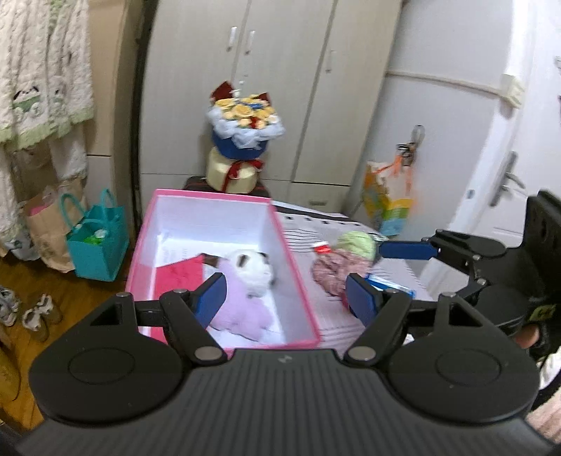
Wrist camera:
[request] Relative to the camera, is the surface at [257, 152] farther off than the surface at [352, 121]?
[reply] nope
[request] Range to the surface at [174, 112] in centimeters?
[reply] 93.6
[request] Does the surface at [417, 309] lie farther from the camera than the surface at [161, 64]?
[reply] nope
